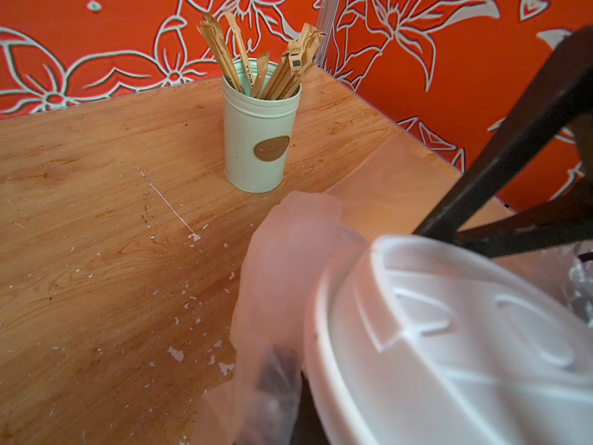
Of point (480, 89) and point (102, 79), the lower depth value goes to point (102, 79).
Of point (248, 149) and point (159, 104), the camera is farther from point (159, 104).
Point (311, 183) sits 0.458 m from the camera.
